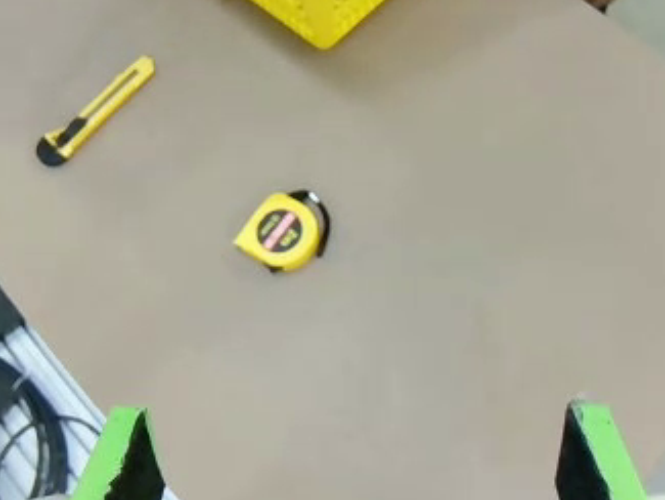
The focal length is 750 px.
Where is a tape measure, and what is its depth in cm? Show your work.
Location: (285, 230)
Edges: (264, 264), (316, 195)
Size in pixels = √((316 − 264)² + (264 − 195)²) = 86 px
Real size ≈ 7.4 cm
Depth = focal length × real size / size in pixels = 750 × 7.4 / 86 = 64.5 cm
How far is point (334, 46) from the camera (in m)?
0.70
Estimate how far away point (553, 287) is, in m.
0.60
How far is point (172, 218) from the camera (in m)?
0.65
